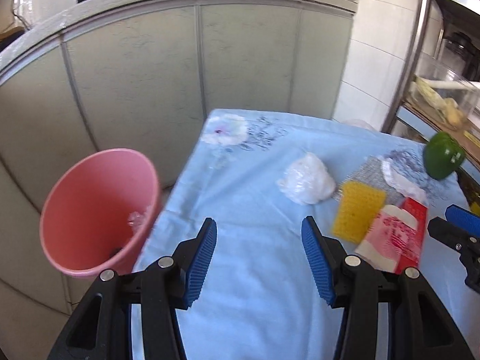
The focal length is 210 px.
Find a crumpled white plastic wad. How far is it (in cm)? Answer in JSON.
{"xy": [306, 180], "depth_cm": 22.4}
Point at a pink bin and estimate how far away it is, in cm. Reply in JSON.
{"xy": [92, 210], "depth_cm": 29.8}
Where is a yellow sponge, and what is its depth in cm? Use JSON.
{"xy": [358, 210], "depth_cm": 22.8}
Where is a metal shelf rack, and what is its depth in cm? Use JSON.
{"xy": [410, 62], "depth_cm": 38.5}
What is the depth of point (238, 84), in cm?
70.2
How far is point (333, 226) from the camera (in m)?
0.226
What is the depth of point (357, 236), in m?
0.213
